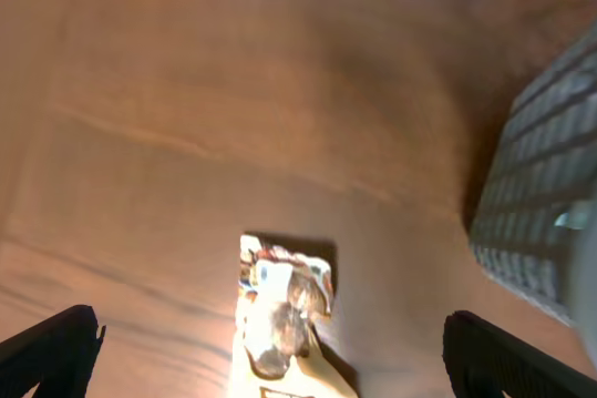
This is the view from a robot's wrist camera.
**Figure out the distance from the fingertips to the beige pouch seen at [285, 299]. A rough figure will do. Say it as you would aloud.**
three hundred twenty millimetres

